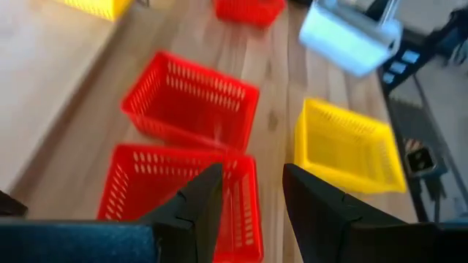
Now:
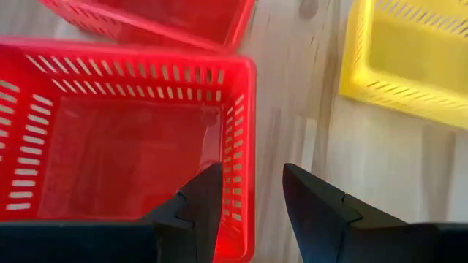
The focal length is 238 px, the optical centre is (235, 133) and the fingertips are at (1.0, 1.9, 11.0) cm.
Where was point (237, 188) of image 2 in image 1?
[248, 225]
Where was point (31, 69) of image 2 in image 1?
[130, 159]
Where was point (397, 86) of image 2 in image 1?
[324, 171]
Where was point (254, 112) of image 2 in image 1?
[256, 184]
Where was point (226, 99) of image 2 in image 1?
[237, 177]
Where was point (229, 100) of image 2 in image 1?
[239, 177]
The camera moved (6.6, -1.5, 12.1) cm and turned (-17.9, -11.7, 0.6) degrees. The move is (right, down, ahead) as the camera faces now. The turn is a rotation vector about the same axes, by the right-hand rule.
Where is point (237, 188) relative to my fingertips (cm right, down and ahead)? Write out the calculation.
Match in image 1: (248, 225)
Lens distortion: small
With the camera's turn undone = (248, 225) rotated by (17.9, 11.7, -0.6) degrees = (296, 147)
Disparity in x = 296 - 237 = 59 px
Pixels from centre = 296 - 235 = 61 px
Depth = (focal length * move right - pixels from centre * move ahead) / disparity = (238 * 6.6 - 61 * 12.1) / 59 = (1570.8 - 738.1) / 59 = 832.7 / 59 = 14.1 cm
Right of the camera = (x - centre x) * depth / focal length = (237 - 235) * 14.1 / 238 = 0.1 cm
Down from the camera = (y - centre y) * depth / focal length = (188 - 133) * 14.1 / 238 = 3.3 cm
From the fingertips = (right, down, depth) - fingertips = (0.1, 3.3, 14.1) - (1.0, 1.9, 11.0) = (-0.9, 1.4, 3.1) cm
Is that point where the fingertips would close? no
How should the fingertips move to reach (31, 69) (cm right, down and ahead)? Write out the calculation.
Match in image 1: (130, 159)
Lens distortion: small
With the camera's turn undone = (130, 159) rotated by (17.9, 11.7, -0.6) degrees = (183, 85)
Disparity in x = 183 - 31 = 152 px
Pixels from centre = 183 - 235 = -52 px
Depth = (focal length * move right - pixels from centre * move ahead) / disparity = (238 * 6.6 - (-52) * 12.1) / 152 = (1570.8 - (-629.2)) / 152 = 2200 / 152 = 14.5 cm
Right of the camera ≈ -12.6 cm
Down from the camera ≈ -4.0 cm
From the fingertips = (right, down, depth) - fingertips = (-12.6, -4.0, 14.5) - (1.0, 1.9, 11.0) = (-13.6, -5.9, 3.5) cm
Is that point where the fingertips would close? no
